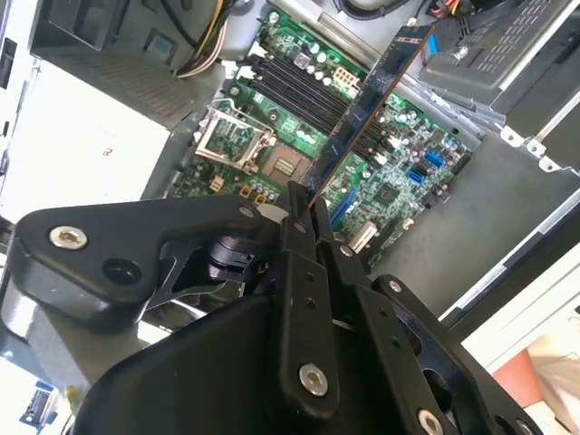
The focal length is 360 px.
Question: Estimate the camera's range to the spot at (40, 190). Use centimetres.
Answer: 23.0 centimetres

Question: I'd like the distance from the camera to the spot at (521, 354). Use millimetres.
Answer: 718 millimetres

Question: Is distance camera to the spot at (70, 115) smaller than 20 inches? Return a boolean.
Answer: True

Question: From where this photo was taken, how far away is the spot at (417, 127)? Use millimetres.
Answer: 353 millimetres

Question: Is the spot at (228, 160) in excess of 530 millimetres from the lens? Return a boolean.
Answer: False

